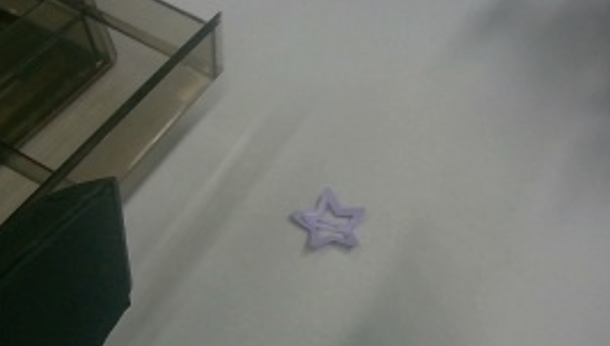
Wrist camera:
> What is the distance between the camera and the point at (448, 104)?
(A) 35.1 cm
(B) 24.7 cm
B
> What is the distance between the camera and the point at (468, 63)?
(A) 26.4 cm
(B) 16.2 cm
A
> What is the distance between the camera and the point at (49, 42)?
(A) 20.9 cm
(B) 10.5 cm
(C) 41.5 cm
A
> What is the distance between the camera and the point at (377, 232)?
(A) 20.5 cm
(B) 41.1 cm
A
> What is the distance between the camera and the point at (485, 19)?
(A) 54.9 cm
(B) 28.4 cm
B
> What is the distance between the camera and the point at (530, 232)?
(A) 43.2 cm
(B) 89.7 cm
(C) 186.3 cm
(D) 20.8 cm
D
